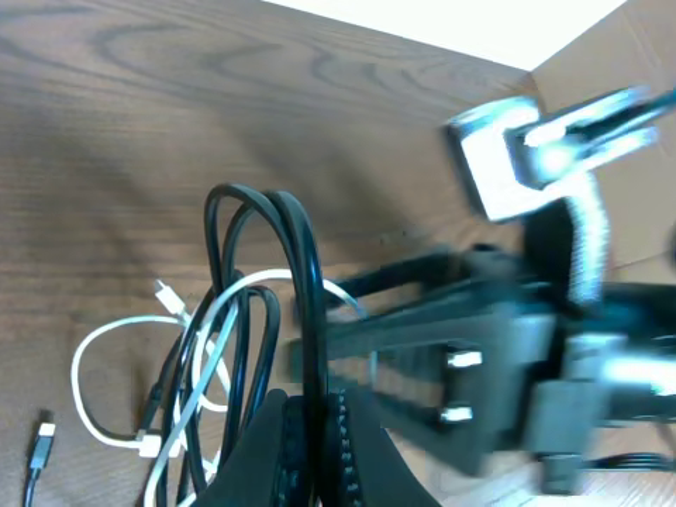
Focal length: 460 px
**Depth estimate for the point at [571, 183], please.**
0.160 m

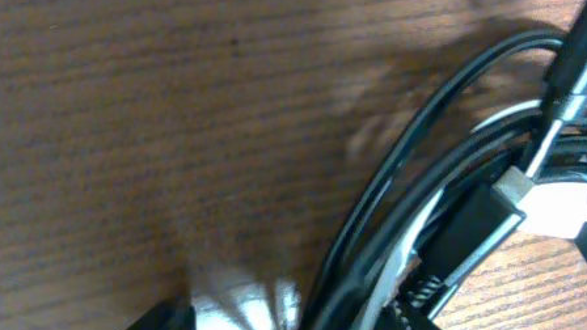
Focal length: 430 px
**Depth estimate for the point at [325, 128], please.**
0.094 m

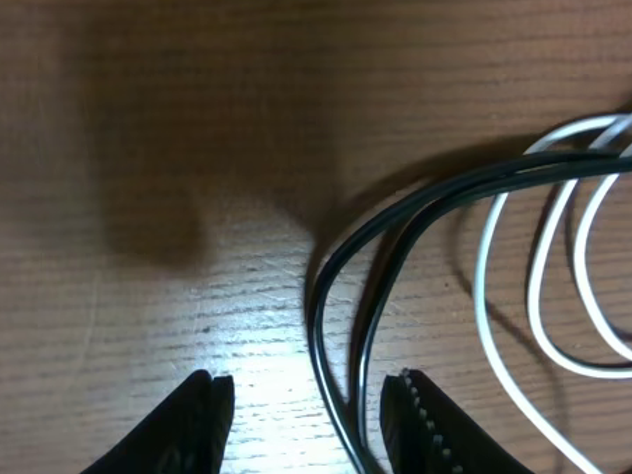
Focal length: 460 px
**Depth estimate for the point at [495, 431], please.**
0.153 m

